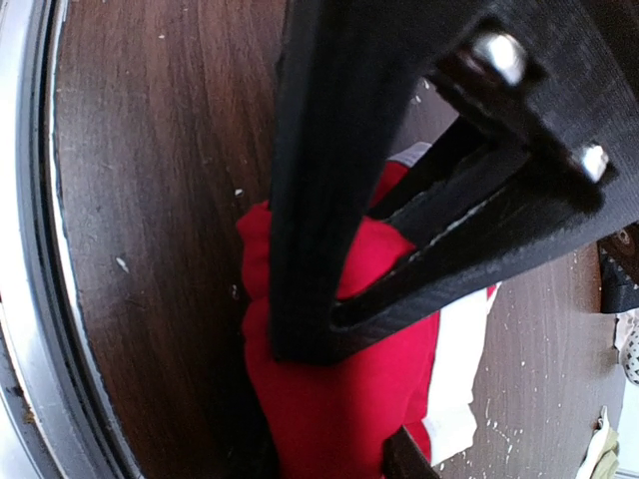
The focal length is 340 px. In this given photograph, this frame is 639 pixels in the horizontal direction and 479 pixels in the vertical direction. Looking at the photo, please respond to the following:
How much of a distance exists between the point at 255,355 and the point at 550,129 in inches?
2.82

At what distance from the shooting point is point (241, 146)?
0.10 metres

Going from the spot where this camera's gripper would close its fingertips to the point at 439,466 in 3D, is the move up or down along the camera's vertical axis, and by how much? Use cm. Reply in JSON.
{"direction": "down", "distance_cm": 5.7}

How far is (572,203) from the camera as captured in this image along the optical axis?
42 mm

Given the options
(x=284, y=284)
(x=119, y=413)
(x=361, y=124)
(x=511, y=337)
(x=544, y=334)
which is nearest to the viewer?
(x=361, y=124)

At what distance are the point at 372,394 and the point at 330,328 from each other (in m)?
0.02

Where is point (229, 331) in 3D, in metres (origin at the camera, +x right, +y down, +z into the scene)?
(-0.027, 0.027, 0.091)

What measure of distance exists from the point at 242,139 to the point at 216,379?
71 millimetres

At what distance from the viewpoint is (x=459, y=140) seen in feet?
0.23

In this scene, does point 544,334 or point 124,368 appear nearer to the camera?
point 124,368

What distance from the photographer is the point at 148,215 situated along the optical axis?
3.22 inches

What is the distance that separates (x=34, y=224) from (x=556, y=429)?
0.36 meters

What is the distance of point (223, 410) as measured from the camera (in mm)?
88

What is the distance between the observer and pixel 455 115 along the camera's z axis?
152mm

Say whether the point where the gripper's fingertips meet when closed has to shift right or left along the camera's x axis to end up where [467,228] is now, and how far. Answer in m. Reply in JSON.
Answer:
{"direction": "right", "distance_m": 0.023}

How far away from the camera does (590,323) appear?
25.9 centimetres

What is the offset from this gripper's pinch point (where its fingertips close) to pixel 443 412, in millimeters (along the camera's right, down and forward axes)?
(42, 9, 15)

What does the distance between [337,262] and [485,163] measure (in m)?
0.04

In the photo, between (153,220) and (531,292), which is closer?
(153,220)

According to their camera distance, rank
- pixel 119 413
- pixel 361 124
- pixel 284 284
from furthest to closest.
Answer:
pixel 119 413 > pixel 284 284 > pixel 361 124

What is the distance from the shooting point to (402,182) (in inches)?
2.97

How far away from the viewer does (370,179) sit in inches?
1.37

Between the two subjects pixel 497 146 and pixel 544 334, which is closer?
pixel 497 146

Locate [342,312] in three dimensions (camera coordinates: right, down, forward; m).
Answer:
(0.004, 0.014, 0.063)

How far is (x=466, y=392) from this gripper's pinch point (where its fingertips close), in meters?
0.06

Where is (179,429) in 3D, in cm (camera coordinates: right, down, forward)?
(-4.1, 5.5, 8.0)

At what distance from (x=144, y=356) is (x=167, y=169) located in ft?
0.17
